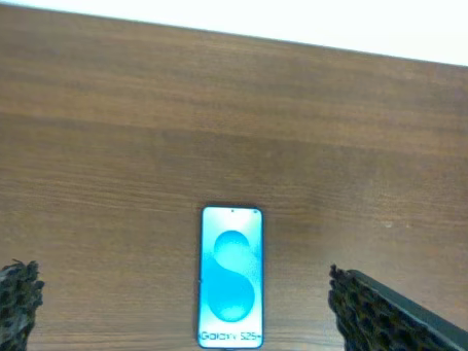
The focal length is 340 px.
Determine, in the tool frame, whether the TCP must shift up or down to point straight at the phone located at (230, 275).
down
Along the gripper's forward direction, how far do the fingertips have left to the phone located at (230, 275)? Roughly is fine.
around 9 inches
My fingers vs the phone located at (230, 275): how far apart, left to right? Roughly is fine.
2 inches to the right
